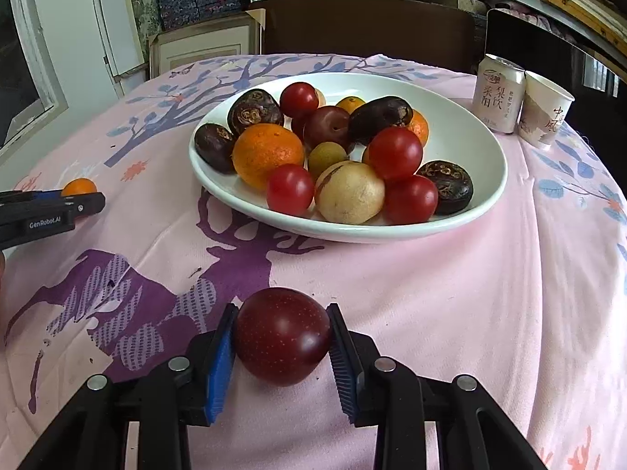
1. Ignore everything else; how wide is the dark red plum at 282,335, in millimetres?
37 millimetres
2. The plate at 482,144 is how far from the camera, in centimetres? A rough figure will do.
18 centimetres
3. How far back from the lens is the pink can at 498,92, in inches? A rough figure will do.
8 inches
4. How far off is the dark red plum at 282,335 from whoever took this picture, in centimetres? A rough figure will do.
9 centimetres
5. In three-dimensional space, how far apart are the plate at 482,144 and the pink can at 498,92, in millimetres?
119 millimetres
